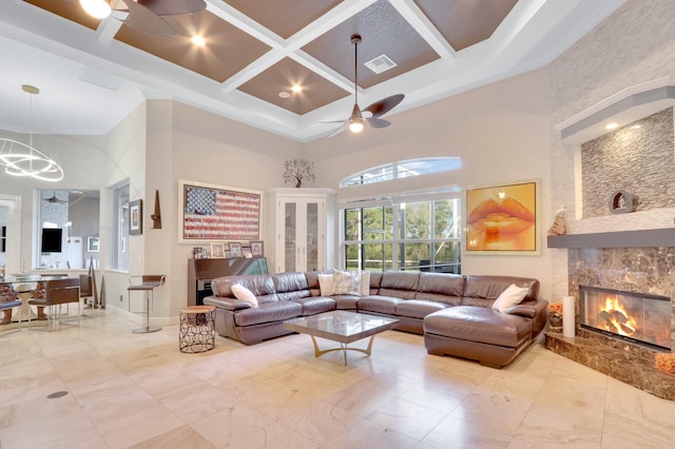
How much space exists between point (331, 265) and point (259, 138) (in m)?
3.10

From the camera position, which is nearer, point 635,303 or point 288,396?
point 288,396

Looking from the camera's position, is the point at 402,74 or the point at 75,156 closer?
the point at 402,74

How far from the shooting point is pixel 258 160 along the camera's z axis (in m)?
7.17

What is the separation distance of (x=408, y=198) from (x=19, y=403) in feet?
18.8

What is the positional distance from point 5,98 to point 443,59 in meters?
7.48

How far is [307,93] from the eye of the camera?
6359 millimetres

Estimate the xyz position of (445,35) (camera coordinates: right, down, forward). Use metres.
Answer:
(1.48, -2.60, 4.67)

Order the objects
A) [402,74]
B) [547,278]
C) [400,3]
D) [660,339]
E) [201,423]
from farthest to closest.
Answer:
[402,74] → [547,278] → [400,3] → [660,339] → [201,423]

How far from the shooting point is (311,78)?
5781 mm

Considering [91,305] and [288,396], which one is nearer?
[288,396]

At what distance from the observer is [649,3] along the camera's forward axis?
3.36m

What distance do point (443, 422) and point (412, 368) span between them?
108cm

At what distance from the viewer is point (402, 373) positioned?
3.44 metres

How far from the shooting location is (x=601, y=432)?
7.75 feet

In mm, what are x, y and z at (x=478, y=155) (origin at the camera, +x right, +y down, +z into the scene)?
(2254, -1106, 5445)

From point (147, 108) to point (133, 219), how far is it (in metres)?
1.95

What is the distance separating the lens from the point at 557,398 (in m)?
2.87

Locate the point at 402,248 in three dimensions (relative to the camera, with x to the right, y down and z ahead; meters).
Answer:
(1.26, 0.46, 6.61)

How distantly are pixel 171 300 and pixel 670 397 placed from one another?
20.4 feet

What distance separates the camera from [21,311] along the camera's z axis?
5664 millimetres

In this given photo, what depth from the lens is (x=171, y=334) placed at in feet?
16.4

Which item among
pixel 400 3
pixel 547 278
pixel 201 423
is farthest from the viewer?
pixel 547 278
